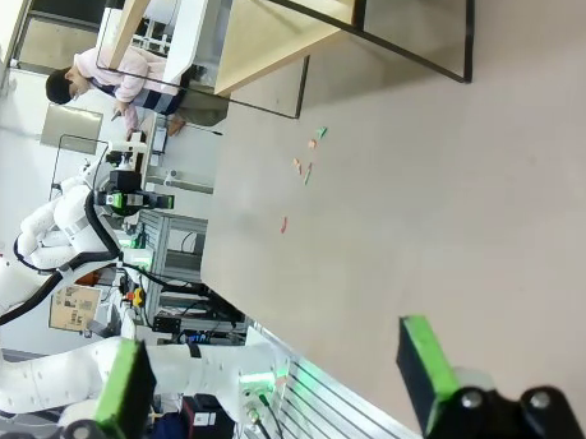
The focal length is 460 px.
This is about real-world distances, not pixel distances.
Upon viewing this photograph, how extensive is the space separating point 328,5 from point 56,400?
2.781 feet

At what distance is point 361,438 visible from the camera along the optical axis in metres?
0.727

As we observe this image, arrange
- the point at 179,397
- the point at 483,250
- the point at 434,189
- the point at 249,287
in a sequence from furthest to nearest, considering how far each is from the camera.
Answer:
1. the point at 179,397
2. the point at 249,287
3. the point at 434,189
4. the point at 483,250

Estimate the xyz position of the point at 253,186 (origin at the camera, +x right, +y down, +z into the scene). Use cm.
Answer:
(-8.1, -6.7, 94.4)

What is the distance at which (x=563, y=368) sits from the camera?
0.323 metres

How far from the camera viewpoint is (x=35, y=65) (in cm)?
544.9

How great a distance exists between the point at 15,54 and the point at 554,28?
22.103ft

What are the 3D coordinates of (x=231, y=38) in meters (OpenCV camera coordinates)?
(-0.096, -0.290, 0.697)

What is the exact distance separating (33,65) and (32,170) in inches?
58.49

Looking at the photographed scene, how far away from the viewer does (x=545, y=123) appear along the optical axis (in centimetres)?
37.1

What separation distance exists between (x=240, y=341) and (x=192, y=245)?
2.663 ft

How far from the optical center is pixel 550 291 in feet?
1.145

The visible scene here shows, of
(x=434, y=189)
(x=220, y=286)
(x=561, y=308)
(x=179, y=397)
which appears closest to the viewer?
(x=561, y=308)

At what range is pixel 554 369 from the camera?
12.97 inches

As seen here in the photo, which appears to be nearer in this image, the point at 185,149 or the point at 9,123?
the point at 185,149

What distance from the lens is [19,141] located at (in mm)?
5412

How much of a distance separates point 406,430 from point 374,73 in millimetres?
530

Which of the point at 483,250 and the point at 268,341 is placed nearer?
the point at 483,250

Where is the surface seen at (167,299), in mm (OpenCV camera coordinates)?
(-708, 460, 2535)

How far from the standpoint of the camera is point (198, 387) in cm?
94.0

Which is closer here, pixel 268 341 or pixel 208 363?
pixel 208 363

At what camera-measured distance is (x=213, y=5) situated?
1.726 m

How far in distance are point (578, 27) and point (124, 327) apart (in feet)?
8.506
